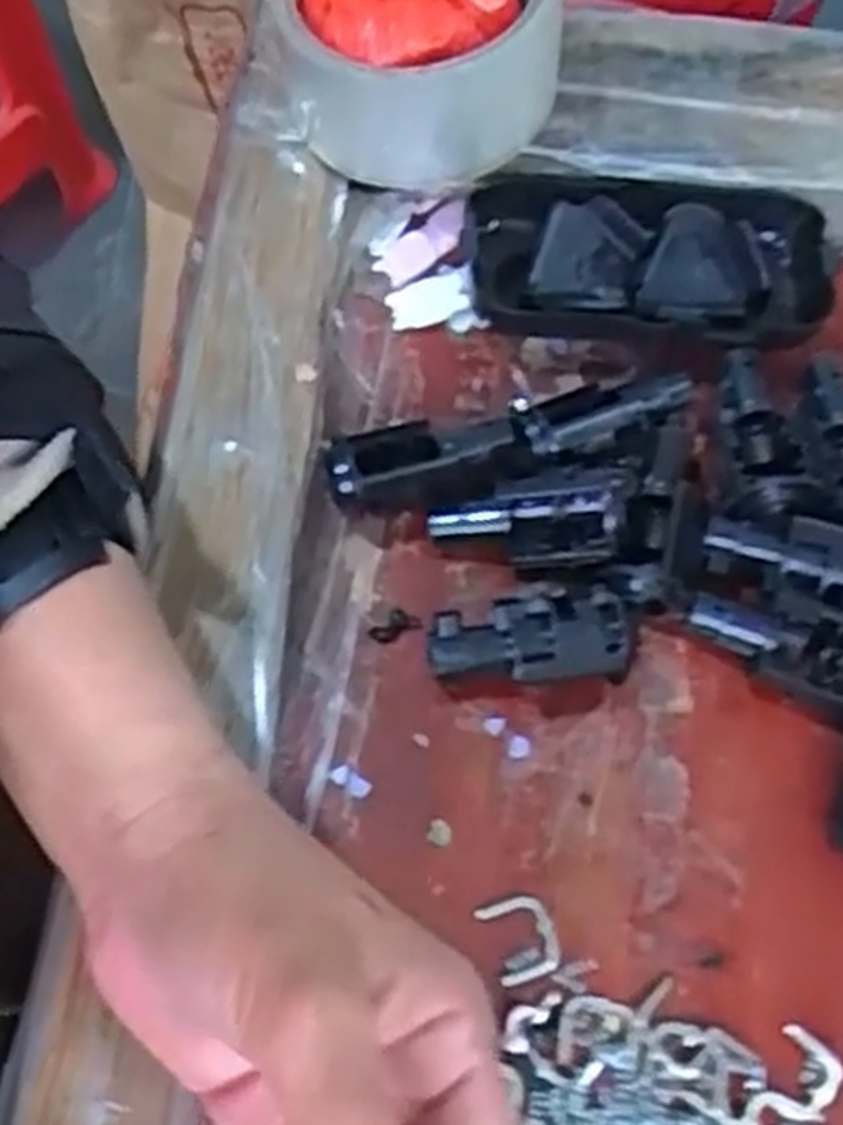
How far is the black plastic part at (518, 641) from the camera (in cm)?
33.1
